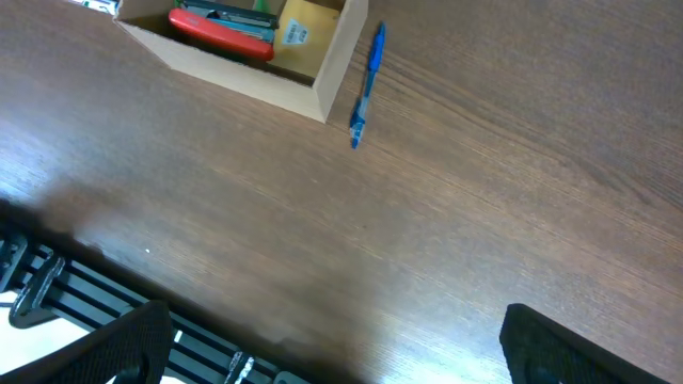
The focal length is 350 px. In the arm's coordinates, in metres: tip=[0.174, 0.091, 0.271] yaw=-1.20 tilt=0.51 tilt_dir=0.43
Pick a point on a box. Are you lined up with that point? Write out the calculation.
Box: at (302, 92)
Where the gripper would land: (347, 243)
Error right in the picture ≈ -0.039 m
Error up in the picture ≈ 0.139 m
Picture right, in the arm's axes = (cos(yaw), sin(yaw)) = (cos(-1.20), sin(-1.20)) = (0.362, -0.932)
Picture up, in the arm's axes = (-sin(yaw), cos(yaw)) = (0.932, 0.362)
Move = error right × picture right + error up × picture up = -0.039 × (0.362, -0.932) + 0.139 × (0.932, 0.362) = (0.115, 0.087) m
Goal = tip + move = (0.174, 0.091) + (0.115, 0.087) = (0.289, 0.178) m
Distance to move = √(0.115² + 0.087²) = 0.144 m
Lined up (within 0.02 m)? 0.144 ≥ 0.02, so no
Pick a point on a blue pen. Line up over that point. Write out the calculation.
Blue pen: at (378, 44)
Where the gripper would land: (347, 243)
Error right in the picture ≈ 0.033 m
Error up in the picture ≈ 0.221 m
Picture right, in the arm's axes = (cos(yaw), sin(yaw)) = (cos(-1.20), sin(-1.20)) = (0.362, -0.932)
Picture up, in the arm's axes = (-sin(yaw), cos(yaw)) = (0.932, 0.362)
Move = error right × picture right + error up × picture up = 0.033 × (0.362, -0.932) + 0.221 × (0.932, 0.362) = (0.218, 0.049) m
Goal = tip + move = (0.174, 0.091) + (0.218, 0.049) = (0.392, 0.140) m
Distance to move = √(0.218² + 0.049²) = 0.223 m
Lined up to begin with (within 0.02 m)? 0.223 ≥ 0.02, so no
